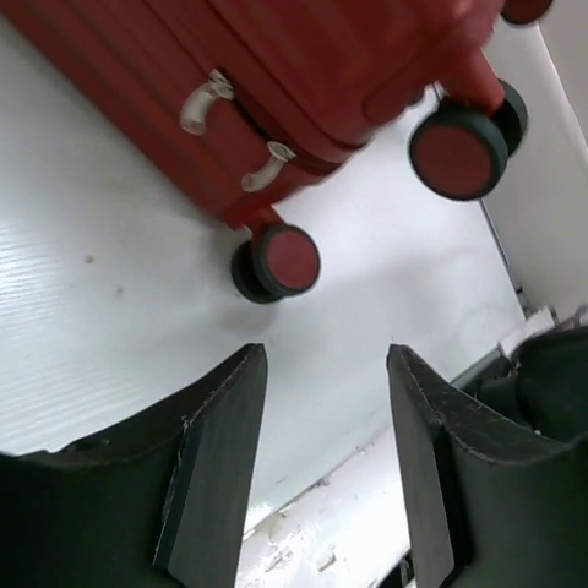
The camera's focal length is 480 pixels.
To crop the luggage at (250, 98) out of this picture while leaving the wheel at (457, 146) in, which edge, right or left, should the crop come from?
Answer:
left
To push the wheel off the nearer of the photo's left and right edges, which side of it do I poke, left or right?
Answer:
left
